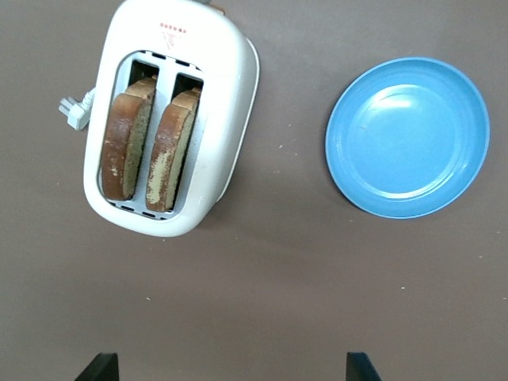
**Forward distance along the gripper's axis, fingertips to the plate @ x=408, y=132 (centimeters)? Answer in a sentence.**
The approach depth from the fingertips to the plate @ x=408, y=132 is about 34 centimeters.

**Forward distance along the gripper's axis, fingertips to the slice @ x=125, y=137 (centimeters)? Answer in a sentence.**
The approach depth from the fingertips to the slice @ x=125, y=137 is about 16 centimeters.

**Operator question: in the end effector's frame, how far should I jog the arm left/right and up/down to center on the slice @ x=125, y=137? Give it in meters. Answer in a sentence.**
The in-plane displacement from the gripper axis to the slice @ x=125, y=137 amounts to 0.10 meters to the left and 0.11 meters up.

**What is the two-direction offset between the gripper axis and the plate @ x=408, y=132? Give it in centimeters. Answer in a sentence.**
Aligning the claw with the plate @ x=408, y=132 in the end effector's frame takes 20 centimeters to the right and 14 centimeters up.

